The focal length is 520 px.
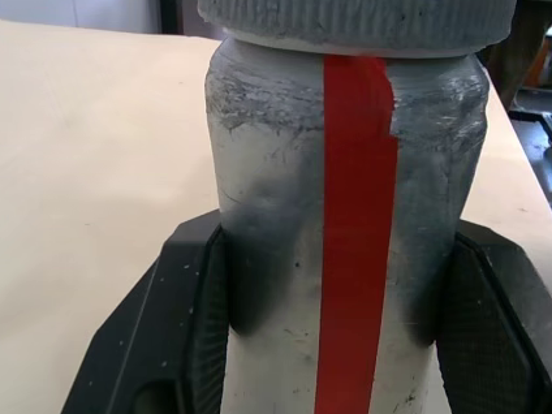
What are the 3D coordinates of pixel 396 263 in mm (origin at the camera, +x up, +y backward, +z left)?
(-8, -75, -18)

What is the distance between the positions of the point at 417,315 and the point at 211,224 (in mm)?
37

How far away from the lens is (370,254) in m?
0.073

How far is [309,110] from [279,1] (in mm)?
14

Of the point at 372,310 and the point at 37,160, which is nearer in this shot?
the point at 372,310

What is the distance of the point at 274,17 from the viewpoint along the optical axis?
6.4 cm

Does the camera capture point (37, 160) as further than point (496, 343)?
Yes

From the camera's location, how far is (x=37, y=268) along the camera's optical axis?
27.4 centimetres

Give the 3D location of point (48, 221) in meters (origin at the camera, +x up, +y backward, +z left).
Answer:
(-0.009, -0.312, 0.136)

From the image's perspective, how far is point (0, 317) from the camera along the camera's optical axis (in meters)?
0.242

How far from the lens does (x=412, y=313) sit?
3.19 inches

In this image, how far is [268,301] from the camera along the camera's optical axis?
0.266 ft

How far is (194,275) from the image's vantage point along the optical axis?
0.075 m

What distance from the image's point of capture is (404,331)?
0.270 feet

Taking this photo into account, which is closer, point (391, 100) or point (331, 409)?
point (391, 100)

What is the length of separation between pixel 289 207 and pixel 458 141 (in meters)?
0.025
